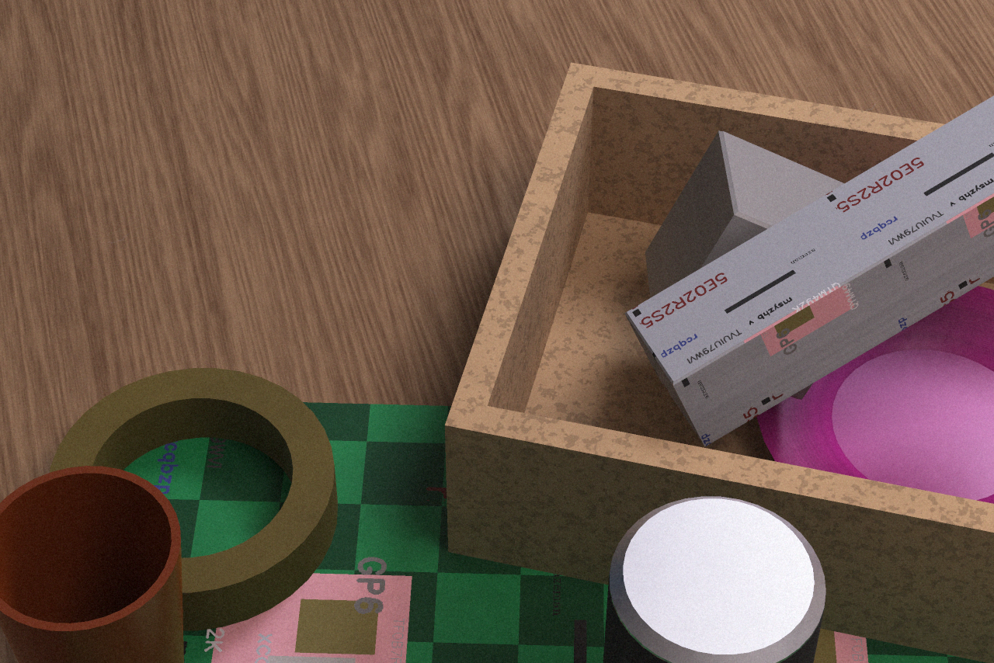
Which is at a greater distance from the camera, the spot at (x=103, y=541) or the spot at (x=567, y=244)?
spot at (x=567, y=244)
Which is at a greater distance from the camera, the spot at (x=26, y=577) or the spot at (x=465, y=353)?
spot at (x=465, y=353)
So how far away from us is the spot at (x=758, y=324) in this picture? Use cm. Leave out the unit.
73.8
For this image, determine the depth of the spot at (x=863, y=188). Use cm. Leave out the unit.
76.2
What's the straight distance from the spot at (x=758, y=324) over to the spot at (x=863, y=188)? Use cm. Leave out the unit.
6.8
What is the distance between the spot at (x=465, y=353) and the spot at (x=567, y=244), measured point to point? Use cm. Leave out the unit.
6.2
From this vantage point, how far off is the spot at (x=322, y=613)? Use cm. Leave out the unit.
78.2
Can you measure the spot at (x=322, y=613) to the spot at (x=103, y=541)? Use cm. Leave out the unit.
10.0
